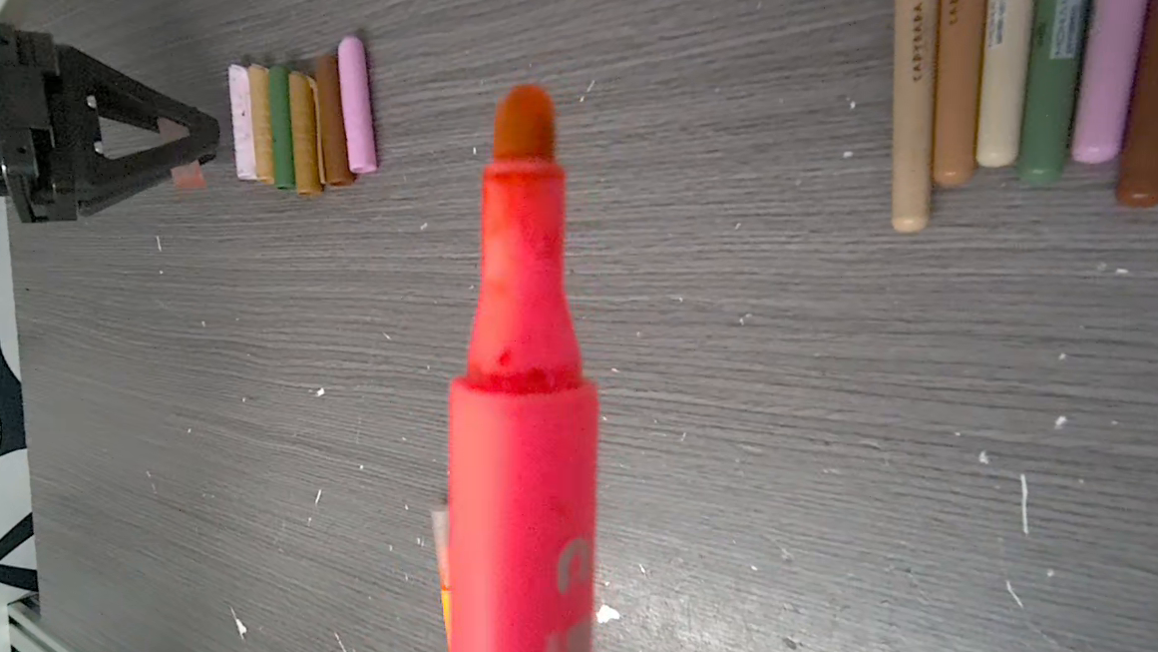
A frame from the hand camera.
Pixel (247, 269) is 0.0 cm above the work surface.
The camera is 24.6 cm above the work surface.
